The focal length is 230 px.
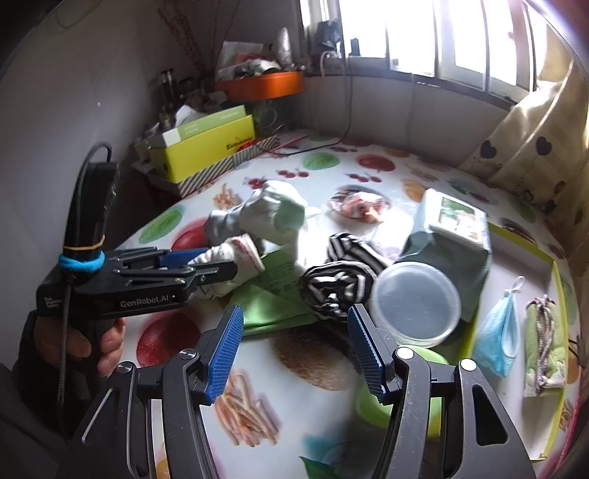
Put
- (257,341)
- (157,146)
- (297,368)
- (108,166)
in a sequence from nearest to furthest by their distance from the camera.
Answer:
(108,166), (297,368), (257,341), (157,146)

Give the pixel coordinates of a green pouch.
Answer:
[545, 343]

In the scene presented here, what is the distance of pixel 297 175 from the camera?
422mm

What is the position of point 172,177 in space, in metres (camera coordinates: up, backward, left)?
(0.173, -0.463, 0.291)

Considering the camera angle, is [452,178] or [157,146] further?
[157,146]

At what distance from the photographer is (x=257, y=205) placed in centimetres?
23.1

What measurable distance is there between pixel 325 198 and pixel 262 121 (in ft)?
1.461

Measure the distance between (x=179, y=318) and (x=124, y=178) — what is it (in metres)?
1.033

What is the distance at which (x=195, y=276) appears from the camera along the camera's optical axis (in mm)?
162

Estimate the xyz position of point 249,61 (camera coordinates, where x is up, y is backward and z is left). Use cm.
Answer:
(59.9, -52.1, 14.1)

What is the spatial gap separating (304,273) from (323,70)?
68.4 centimetres

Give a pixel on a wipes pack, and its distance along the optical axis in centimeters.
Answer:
[453,228], 17.5 centimeters

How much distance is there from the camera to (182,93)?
0.779 meters

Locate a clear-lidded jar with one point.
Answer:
(416, 306)

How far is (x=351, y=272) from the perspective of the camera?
0.644 feet

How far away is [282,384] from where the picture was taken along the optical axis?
0.163 meters

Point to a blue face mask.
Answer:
[501, 332]

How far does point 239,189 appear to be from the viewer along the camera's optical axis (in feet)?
1.321

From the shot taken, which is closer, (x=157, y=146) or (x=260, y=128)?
(x=157, y=146)

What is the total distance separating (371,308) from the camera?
0.481 ft

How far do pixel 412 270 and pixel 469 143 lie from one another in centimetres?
51.7

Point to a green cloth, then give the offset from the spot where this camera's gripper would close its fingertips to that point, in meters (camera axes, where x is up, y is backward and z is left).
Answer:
(272, 299), offset (-0.011, -0.090, 0.022)
